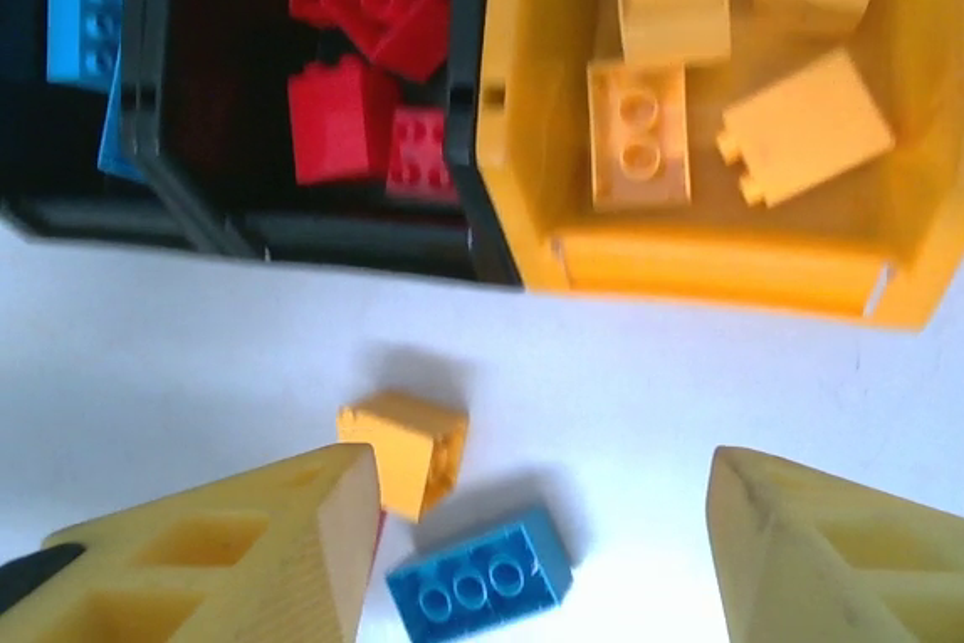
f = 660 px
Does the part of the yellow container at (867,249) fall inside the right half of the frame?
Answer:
Yes
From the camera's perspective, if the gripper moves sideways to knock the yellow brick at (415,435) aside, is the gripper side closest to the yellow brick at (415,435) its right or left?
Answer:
Left
